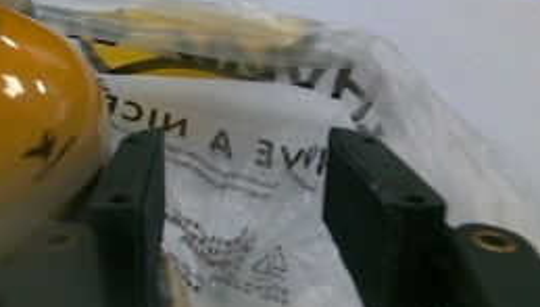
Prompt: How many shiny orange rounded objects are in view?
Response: One

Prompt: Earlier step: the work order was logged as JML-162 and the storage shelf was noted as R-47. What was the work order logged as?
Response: JML-162

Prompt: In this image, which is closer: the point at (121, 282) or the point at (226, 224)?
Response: the point at (121, 282)

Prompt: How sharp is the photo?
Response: The photo is rather soft and grainy, so the small print is hard to read.

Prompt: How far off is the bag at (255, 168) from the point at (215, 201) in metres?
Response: roughly 0.024 meters

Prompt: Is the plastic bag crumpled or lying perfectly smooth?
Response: Crumpled

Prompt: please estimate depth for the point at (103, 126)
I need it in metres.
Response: roughly 0.076 meters

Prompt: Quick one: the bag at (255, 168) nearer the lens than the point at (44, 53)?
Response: no

